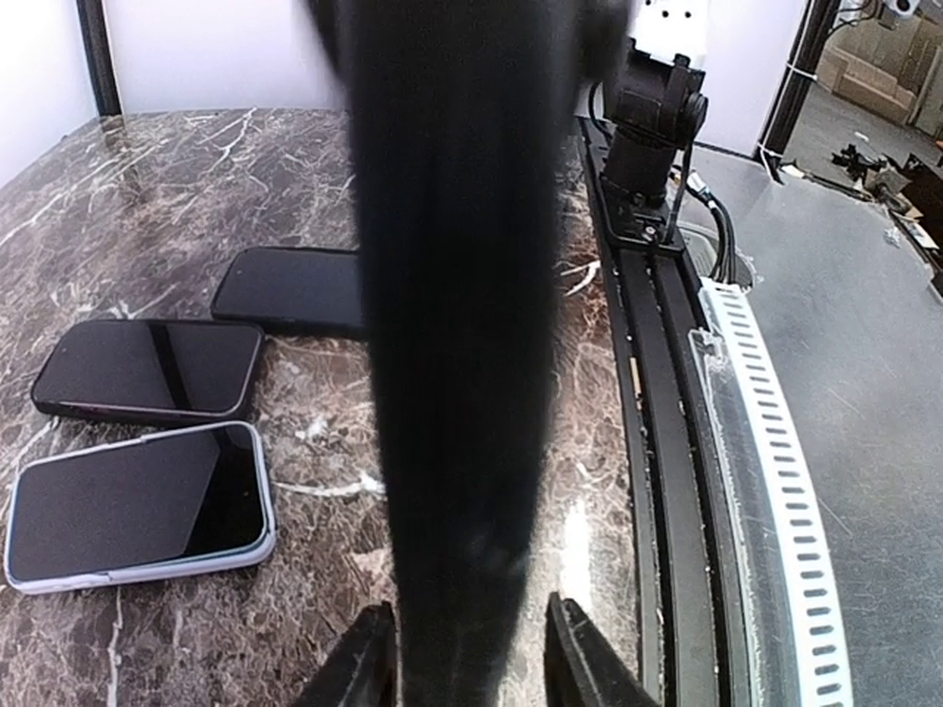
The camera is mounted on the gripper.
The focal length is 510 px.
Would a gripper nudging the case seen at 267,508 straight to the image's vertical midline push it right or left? right
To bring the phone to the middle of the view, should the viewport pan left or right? left
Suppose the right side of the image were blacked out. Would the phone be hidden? no
